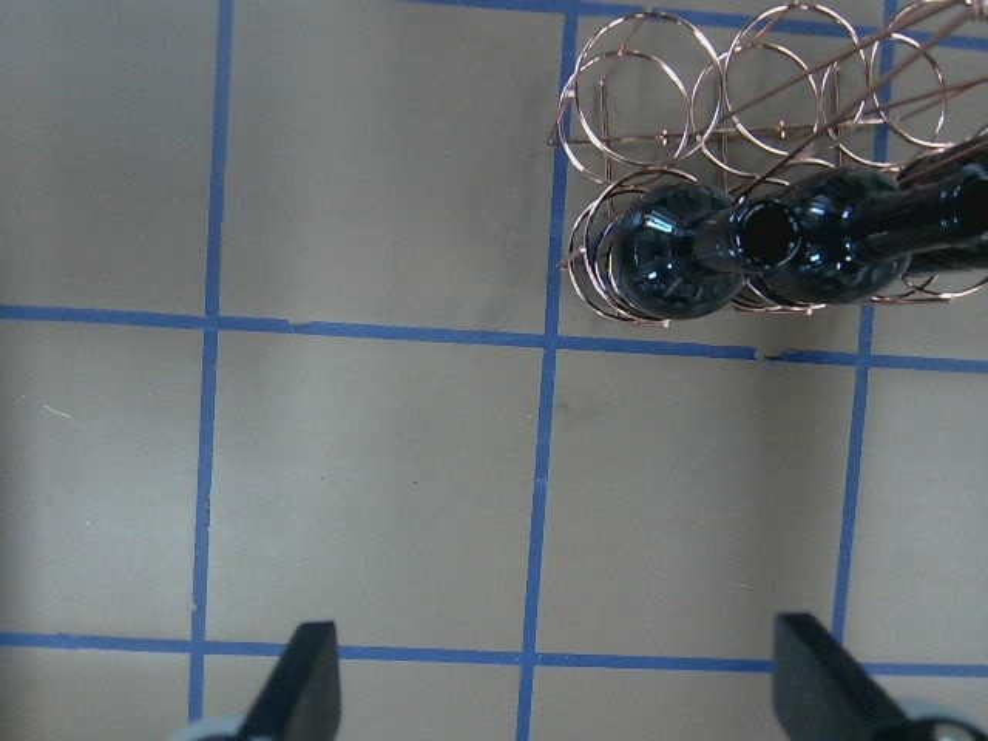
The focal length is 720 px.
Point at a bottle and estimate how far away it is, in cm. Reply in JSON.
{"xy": [681, 255], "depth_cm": 34.3}
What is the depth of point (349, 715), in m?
0.54
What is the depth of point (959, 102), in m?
0.54
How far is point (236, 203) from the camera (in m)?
0.51
